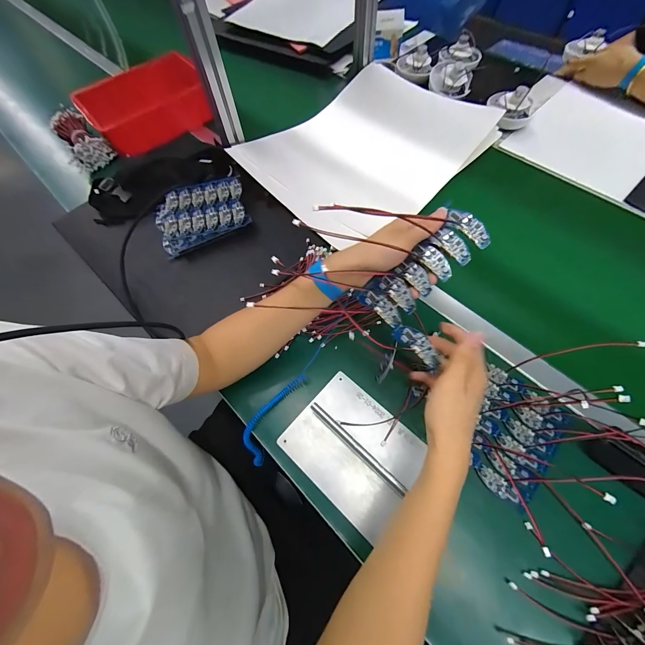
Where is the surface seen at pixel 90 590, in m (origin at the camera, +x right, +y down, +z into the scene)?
(-0.137, 0.159, 0.173)

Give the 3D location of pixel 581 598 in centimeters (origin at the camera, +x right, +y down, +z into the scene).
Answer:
(29.0, 30.9, 32.7)

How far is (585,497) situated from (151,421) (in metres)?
0.546

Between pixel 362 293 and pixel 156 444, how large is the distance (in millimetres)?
293

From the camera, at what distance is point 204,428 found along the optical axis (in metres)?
0.664

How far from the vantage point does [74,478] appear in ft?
0.689

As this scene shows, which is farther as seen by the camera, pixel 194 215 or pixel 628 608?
pixel 194 215

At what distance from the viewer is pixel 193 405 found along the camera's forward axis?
2.547ft

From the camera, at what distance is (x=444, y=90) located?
2.415 ft

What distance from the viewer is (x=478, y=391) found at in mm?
288

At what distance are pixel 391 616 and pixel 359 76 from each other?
1025mm

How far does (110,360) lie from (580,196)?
79.5 cm

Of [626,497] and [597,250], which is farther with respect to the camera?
[597,250]

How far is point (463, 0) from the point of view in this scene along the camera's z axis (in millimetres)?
1118

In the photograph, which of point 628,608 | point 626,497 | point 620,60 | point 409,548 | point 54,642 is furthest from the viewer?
point 620,60

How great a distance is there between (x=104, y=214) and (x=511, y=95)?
0.942 metres

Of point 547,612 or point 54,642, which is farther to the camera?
point 547,612

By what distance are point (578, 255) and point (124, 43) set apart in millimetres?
2610

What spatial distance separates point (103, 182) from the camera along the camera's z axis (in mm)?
629

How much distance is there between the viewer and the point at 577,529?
0.359 meters

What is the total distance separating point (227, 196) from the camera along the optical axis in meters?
0.609

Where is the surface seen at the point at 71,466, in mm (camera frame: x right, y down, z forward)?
(-183, 105, 214)

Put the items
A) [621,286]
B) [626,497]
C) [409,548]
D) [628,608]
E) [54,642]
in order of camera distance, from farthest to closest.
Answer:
[621,286] → [626,497] → [628,608] → [409,548] → [54,642]
